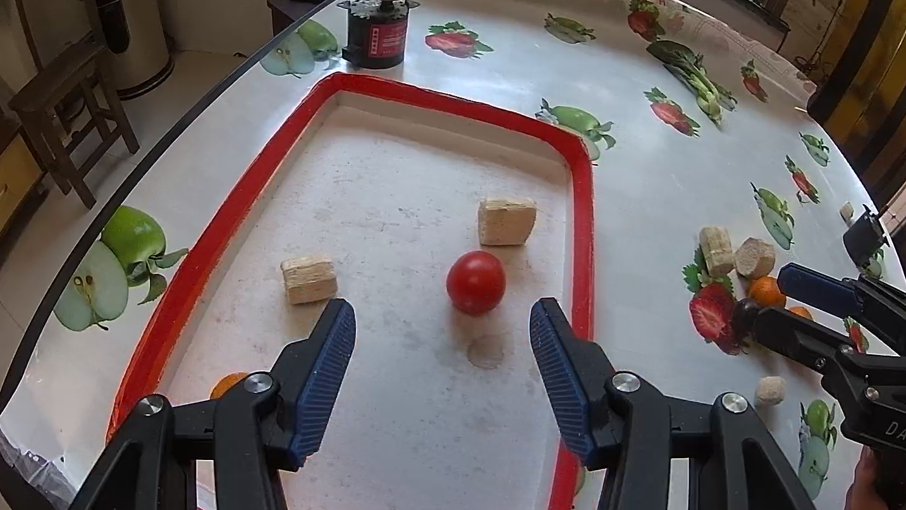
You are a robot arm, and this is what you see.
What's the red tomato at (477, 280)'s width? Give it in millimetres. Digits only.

31

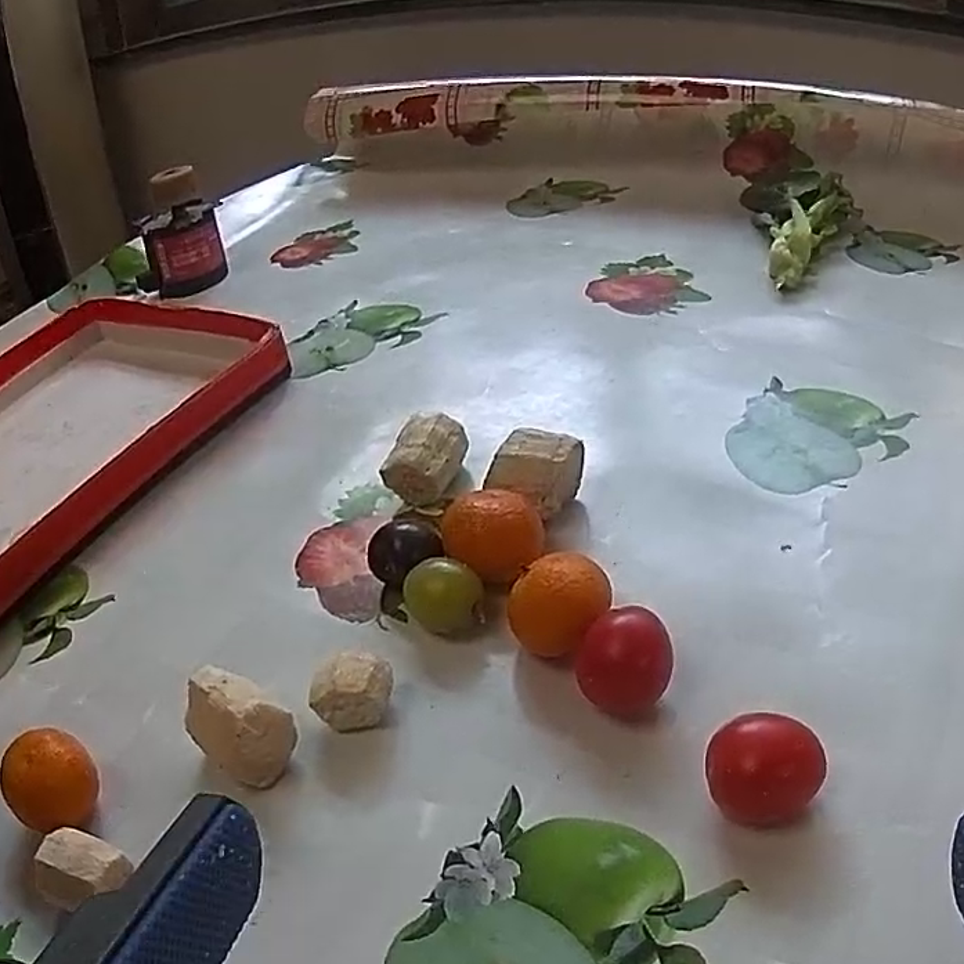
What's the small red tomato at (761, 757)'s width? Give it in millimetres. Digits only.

34

